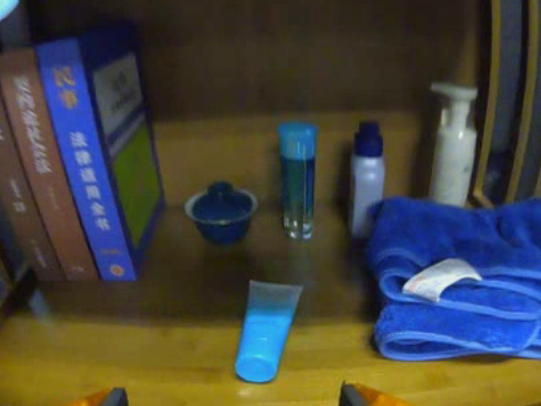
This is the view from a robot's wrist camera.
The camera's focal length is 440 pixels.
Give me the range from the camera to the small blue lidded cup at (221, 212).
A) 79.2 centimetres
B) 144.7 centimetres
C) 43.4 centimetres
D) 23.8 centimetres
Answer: C) 43.4 centimetres
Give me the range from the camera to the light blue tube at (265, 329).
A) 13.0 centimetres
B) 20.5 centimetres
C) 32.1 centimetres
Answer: C) 32.1 centimetres
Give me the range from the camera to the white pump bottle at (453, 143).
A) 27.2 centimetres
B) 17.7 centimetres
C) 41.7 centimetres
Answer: C) 41.7 centimetres
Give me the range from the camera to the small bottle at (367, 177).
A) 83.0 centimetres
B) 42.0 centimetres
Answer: B) 42.0 centimetres
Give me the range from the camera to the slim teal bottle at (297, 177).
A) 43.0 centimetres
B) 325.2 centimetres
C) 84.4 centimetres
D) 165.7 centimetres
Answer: A) 43.0 centimetres
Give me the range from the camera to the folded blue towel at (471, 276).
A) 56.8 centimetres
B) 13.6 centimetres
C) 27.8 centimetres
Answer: C) 27.8 centimetres
